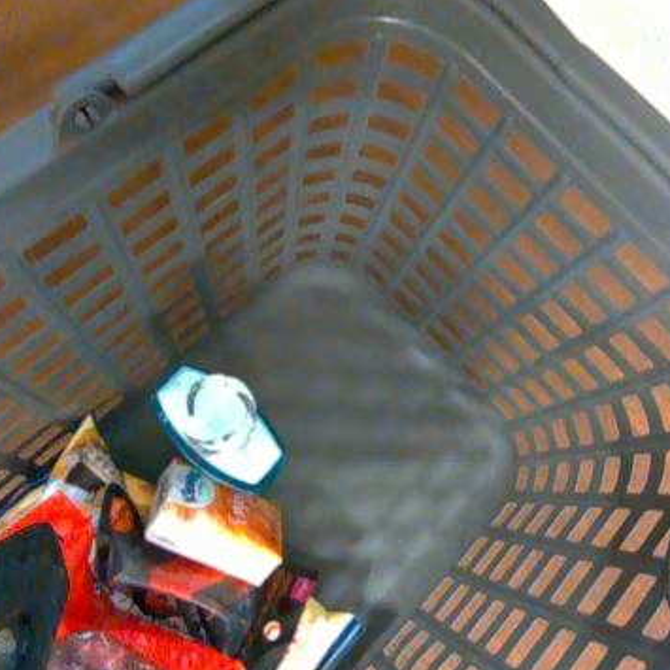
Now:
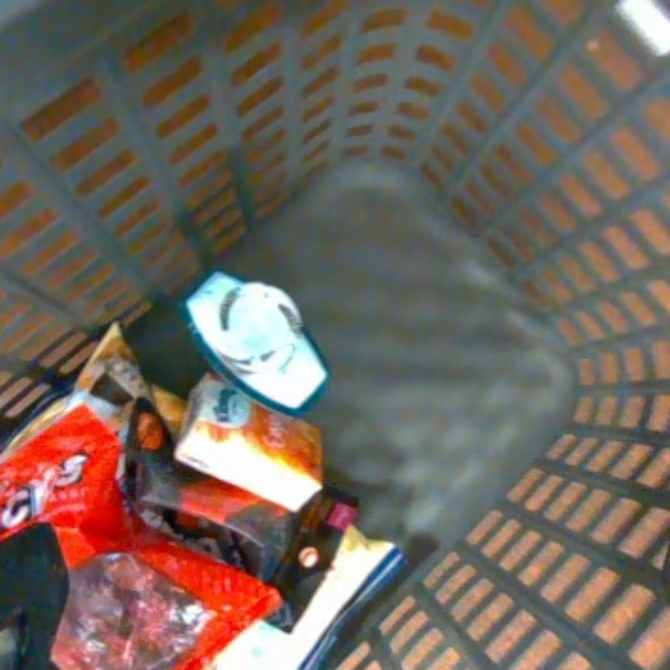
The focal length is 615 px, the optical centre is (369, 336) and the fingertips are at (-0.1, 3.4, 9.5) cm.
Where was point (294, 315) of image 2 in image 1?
[250, 401]
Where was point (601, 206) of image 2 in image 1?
[515, 298]
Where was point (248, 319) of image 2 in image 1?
[211, 406]
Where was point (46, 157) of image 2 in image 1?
[41, 277]
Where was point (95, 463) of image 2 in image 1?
[69, 546]
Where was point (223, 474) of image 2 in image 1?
[190, 552]
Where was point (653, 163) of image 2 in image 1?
[550, 262]
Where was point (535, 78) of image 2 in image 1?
[450, 196]
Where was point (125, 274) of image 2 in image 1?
[100, 371]
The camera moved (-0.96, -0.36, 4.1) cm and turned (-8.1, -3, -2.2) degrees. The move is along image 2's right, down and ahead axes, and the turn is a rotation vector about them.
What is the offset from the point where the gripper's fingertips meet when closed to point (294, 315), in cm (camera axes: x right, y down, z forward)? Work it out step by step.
Same point in image 1: (250, 401)
Lens distortion: small
With the camera's turn undone = (250, 401) rotated by (8.1, 3, 2.2) degrees = (283, 310)
Shift in x = 283 - 294 = -11 px
Pixels from centre = 283 - 369 = -86 px
Depth = (focal length * move right - pixels from centre * move ahead) / shift = (615 * (-0.96) - (-86) * 4.1) / (-11) = (-590.4 - (-352.6)) / (-11) = -237.8 / (-11) = 21.6 cm
Right of the camera = (x - centre x) * depth / focal length = (294 - 369) * 21.6 / 615 = -2.6 cm
Down from the camera = (y - centre y) * depth / focal length = (315 - 336) * 21.6 / 615 = -0.7 cm
From the fingertips = (right, down, depth) - fingertips = (-2.6, -0.7, 21.6) - (-0.1, 3.4, 9.5) = (-2.5, -4.1, 12.1) cm
Would closing now pinch that exact spot? no
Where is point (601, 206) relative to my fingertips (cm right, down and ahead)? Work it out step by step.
Same point in image 1: (515, 298)
Lens distortion: small
With the camera's turn undone = (515, 298) rotated by (8.1, 3, 2.2) degrees = (556, 215)
Shift in x = 556 - 601 = -45 px
Pixels from centre = 556 - 369 = 187 px
Depth = (focal length * move right - pixels from centre * move ahead) / shift = (615 * (-0.96) - 187 * 4.1) / (-45) = (-590.4 - 766.7) / (-45) = -1357.1 / (-45) = 30.2 cm
Right of the camera = (x - centre x) * depth / focal length = (601 - 369) * 30.2 / 615 = 11.4 cm
Down from the camera = (y - centre y) * depth / focal length = (206 - 336) * 30.2 / 615 = -6.4 cm
From the fingertips = (right, down, depth) - fingertips = (11.4, -6.4, 30.2) - (-0.1, 3.4, 9.5) = (11.5, -9.8, 20.7) cm
Would closing now pinch that exact spot? no
